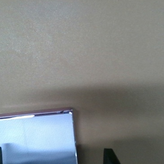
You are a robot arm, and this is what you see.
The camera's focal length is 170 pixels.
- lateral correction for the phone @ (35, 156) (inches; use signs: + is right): -0.7
